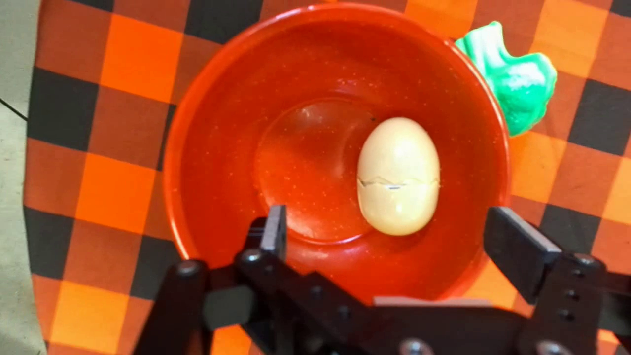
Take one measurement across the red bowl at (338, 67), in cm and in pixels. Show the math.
Real size ≈ 15.2 cm
Opposite edges: (177, 110), (507, 185)
Size in pixels = sqrt((507 - 177)^2 + (185 - 110)^2) = 338 px
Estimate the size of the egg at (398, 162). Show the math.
Real size ≈ 6.4 cm
Opposite edges: (398, 117), (398, 235)
Size in pixels = 235 - 117 = 118 px
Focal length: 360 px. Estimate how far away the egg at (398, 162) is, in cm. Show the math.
Depth = focal length * real size / size in pixels = 360 * 6.4 / 118 = 19.5 cm
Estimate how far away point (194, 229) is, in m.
0.169
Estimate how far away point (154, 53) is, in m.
0.203
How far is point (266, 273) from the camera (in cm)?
10.7
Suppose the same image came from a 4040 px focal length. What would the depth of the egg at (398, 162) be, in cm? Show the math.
Depth = focal length * real size / size in pixels = 4040 * 6.4 / 118 = 219.1 cm
